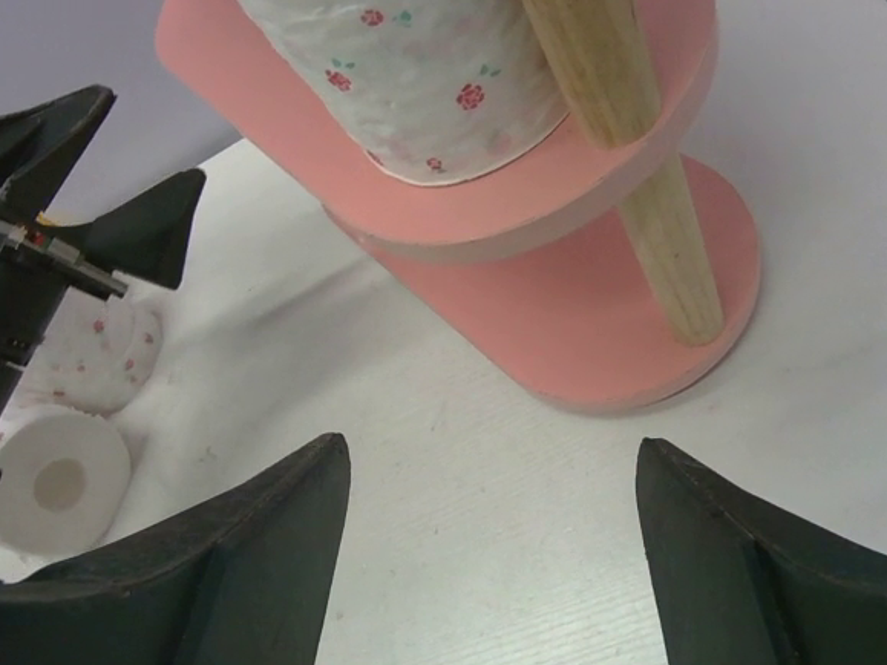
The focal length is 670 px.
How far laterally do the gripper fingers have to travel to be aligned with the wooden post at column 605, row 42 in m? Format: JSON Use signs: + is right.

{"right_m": 0.033}

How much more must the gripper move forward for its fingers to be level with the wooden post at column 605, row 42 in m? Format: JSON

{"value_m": 0.113}

